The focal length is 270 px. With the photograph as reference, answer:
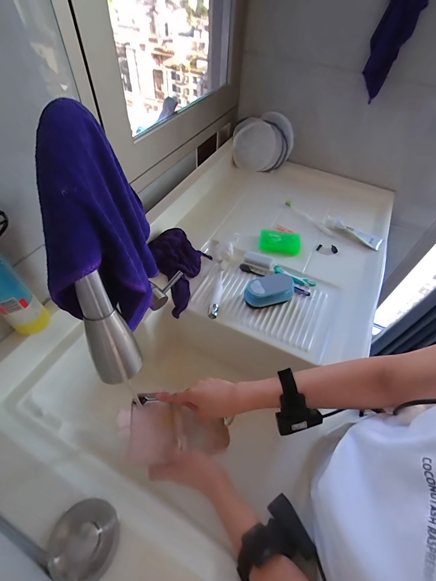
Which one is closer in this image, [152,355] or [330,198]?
[152,355]

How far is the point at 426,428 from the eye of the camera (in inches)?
9.10

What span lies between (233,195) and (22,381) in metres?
1.02

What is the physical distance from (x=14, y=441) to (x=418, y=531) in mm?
520

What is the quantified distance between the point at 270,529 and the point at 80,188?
1.493 ft

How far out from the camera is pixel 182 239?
0.70 meters

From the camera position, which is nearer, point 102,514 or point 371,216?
point 102,514

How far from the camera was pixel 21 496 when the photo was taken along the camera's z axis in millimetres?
373

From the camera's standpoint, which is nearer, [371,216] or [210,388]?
[210,388]

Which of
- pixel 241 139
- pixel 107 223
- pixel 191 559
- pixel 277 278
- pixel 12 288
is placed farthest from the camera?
pixel 241 139

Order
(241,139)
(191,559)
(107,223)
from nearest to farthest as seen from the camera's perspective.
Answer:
(107,223) < (191,559) < (241,139)

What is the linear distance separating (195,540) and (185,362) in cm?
37.7

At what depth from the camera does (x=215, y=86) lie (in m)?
0.90

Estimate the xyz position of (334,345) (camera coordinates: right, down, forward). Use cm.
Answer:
(32.2, 15.2, 74.9)

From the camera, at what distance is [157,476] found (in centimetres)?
42.6

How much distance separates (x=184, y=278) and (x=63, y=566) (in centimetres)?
49.8

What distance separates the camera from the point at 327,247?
29.71 inches

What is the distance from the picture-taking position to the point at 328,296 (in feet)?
2.22

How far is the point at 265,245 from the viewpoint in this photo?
0.72m

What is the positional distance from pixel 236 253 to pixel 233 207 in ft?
2.07

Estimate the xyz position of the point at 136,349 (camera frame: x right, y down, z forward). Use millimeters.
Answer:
(-95, 68, 314)

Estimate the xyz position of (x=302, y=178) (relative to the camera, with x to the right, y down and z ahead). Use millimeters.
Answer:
(318, -422, 1026)

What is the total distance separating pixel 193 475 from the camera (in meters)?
0.42
